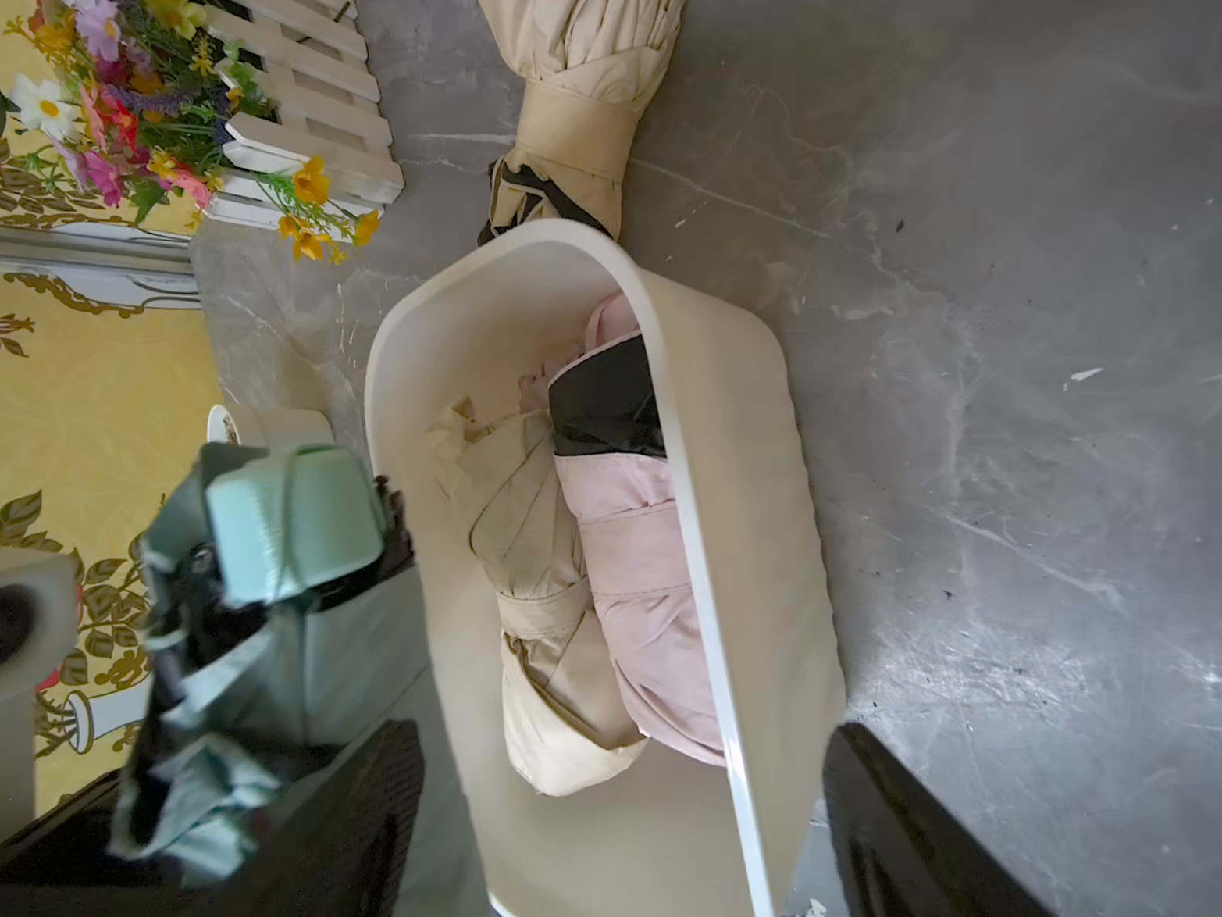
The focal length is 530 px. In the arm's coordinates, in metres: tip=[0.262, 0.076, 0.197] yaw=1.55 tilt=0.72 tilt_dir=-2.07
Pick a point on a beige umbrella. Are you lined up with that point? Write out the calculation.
Beige umbrella: at (536, 564)
Spot straight below the gripper: (872, 515)
Error right in the image: about -0.106 m
Error up in the image: about -0.014 m
Image right, in the arm's axes = (cos(yaw), sin(yaw)) = (cos(1.55), sin(1.55)) = (0.021, 1.000)
Image up, in the arm's axes = (-sin(yaw), cos(yaw)) = (-1.000, 0.021)
Move = error right * image right + error up * image up = -0.106 * (0.021, 1.000) + (-0.014) * (-1.000, 0.021) = (0.012, -0.106) m
Goal = tip + move = (0.262, 0.076) + (0.012, -0.106) = (0.274, -0.030) m
Distance to move = sqrt(0.012^2 + (-0.106)^2) = 0.107 m
Lined up (within 0.02 m)? 0.107 >= 0.02, so no
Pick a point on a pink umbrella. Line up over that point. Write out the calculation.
Pink umbrella: at (641, 564)
Spot straight below the gripper: (872, 515)
Error right in the image: about -0.052 m
Error up in the image: about -0.002 m
Image right, in the arm's axes = (cos(yaw), sin(yaw)) = (cos(1.55), sin(1.55)) = (0.021, 1.000)
Image up, in the arm's axes = (-sin(yaw), cos(yaw)) = (-1.000, 0.021)
Move = error right * image right + error up * image up = -0.052 * (0.021, 1.000) + (-0.002) * (-1.000, 0.021) = (0.001, -0.052) m
Goal = tip + move = (0.262, 0.076) + (0.001, -0.052) = (0.263, 0.024) m
Distance to move = sqrt(0.001^2 + (-0.052)^2) = 0.052 m
Lined up before moving (within 0.02 m)? 0.052 >= 0.02, so no
